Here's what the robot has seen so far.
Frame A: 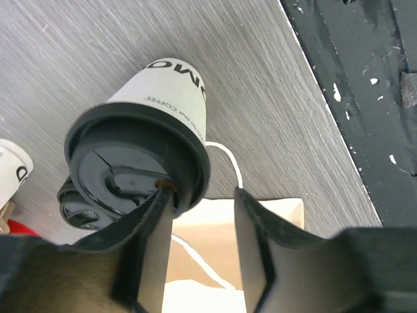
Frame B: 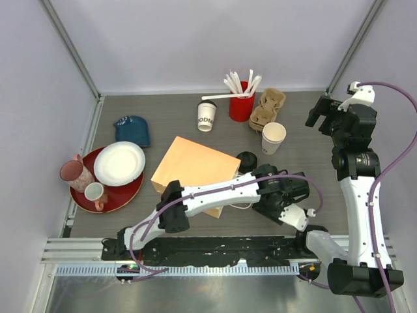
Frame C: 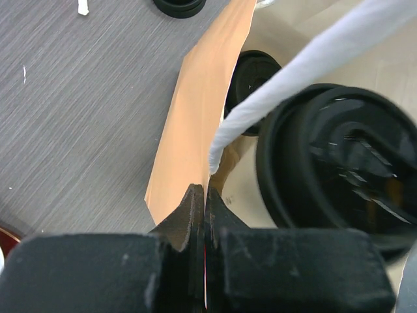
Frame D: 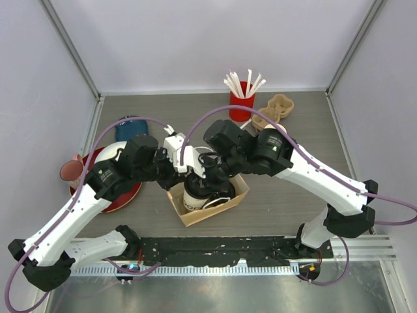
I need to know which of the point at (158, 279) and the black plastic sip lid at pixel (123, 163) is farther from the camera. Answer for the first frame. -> the black plastic sip lid at pixel (123, 163)
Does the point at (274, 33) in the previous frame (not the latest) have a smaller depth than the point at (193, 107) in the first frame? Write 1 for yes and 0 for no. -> 0
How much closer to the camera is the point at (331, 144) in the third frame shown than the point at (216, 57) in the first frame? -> 11.3 cm
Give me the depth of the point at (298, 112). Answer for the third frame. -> 10.9 cm
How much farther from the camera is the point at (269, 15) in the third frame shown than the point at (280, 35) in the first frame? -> 4.0 cm
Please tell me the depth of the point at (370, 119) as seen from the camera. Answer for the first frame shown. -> 22.6 cm
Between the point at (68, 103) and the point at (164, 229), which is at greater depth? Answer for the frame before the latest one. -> the point at (68, 103)
